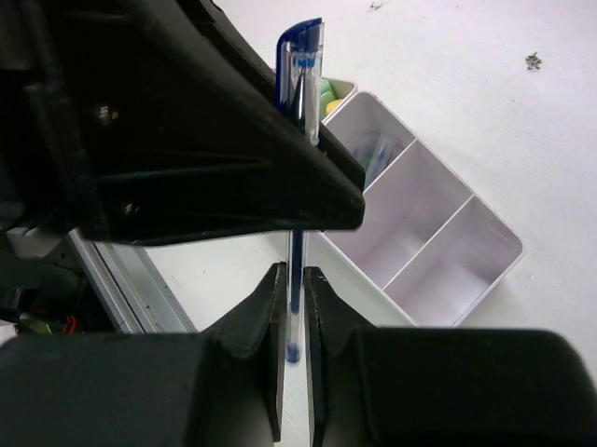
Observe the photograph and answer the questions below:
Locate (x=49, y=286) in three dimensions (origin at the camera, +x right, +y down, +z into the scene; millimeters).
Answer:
(-259, 68, 384)

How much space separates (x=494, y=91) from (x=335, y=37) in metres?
0.201

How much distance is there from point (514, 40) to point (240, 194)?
41.0cm

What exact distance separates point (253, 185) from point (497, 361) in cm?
8.4

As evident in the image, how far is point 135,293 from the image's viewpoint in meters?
0.417

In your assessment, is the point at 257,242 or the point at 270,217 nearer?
the point at 270,217

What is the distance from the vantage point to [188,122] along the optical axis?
9.4 centimetres

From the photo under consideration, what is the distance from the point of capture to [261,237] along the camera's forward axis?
0.387 metres

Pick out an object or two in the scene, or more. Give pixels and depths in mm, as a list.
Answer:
- white organizer (485, 244): 294 mm
- blue pen (300, 65): 100 mm

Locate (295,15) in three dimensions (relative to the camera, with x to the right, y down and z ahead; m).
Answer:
(0.000, -0.278, 0.491)

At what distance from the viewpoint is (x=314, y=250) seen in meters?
0.359

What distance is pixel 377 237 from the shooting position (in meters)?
0.327

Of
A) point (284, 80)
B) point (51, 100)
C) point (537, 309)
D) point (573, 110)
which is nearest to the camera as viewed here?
point (51, 100)

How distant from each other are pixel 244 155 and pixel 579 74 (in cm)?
39.7

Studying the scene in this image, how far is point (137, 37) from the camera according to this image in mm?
80

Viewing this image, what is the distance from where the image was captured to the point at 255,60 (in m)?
0.115

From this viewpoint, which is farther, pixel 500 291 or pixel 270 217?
pixel 500 291

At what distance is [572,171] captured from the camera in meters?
0.320
